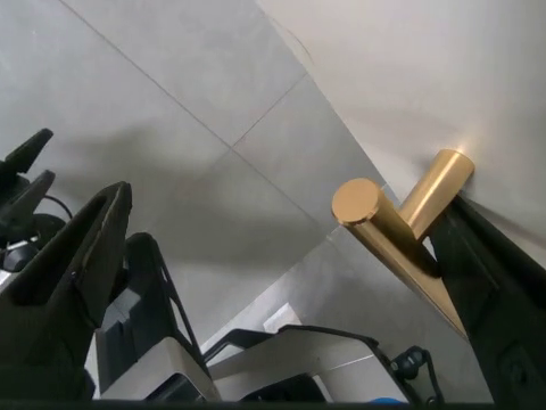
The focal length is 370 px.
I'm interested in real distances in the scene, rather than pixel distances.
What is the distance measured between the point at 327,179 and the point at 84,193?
480 millimetres

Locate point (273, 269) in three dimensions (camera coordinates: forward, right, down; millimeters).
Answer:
(929, 0, 160)

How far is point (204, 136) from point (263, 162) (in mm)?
134

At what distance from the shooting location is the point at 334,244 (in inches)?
35.96

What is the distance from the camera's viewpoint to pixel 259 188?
0.758m

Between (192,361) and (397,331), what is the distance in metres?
0.467

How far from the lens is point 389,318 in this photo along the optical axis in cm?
78.0

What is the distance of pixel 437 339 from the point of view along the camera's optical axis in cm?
71.5

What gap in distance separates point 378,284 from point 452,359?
195mm

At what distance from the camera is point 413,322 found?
2.464 feet

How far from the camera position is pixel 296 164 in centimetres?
75.5

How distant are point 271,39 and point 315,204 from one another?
0.374 m

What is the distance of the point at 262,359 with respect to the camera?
665 millimetres

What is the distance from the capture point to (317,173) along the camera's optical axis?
79.0 cm

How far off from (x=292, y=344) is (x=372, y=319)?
0.733 ft

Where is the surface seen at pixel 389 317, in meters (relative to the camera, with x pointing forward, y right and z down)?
(0.782, 0.238, 0.230)

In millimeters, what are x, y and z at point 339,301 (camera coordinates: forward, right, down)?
(854, 149, 218)

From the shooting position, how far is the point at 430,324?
72.6 cm
